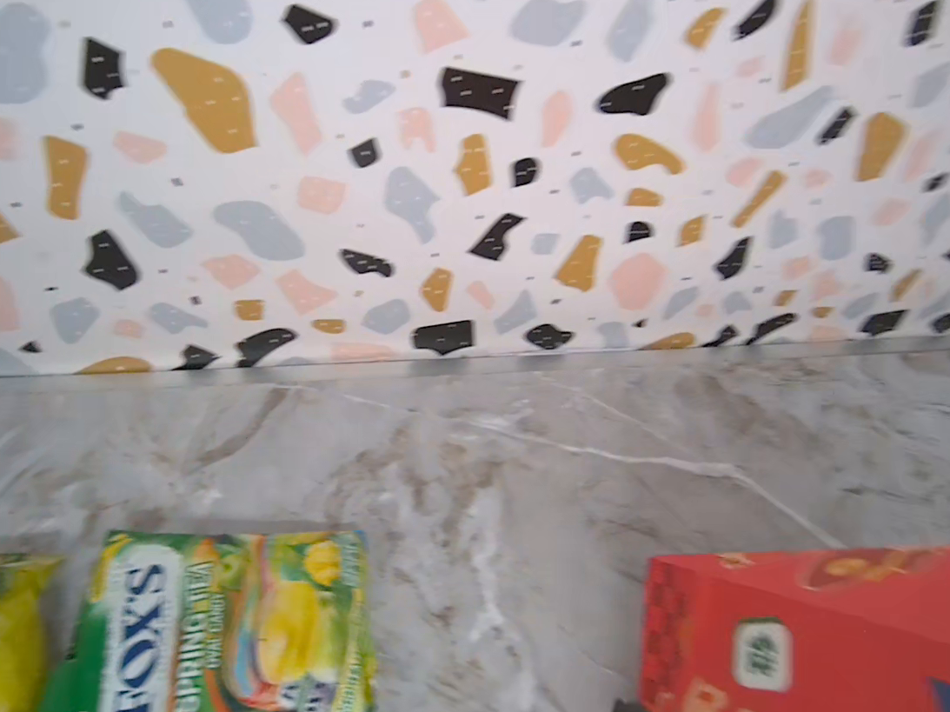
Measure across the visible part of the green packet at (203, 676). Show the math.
True size ≈ 15.0 cm
Edge pixels: (51, 676), (371, 677)
Size in pixels = sqrt((371 - 51)^2 + (677 - 676)^2) = 320 px
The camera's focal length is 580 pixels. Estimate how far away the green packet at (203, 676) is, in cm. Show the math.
Distance = focal length * true size / size in pixels = 580 * 15.0 / 320 = 27.2 cm
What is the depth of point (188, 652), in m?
0.287
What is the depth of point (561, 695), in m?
0.340
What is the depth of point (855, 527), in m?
0.459
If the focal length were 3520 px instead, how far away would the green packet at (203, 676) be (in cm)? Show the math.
Distance = focal length * true size / size in pixels = 3520 * 15.0 / 320 = 165.0 cm
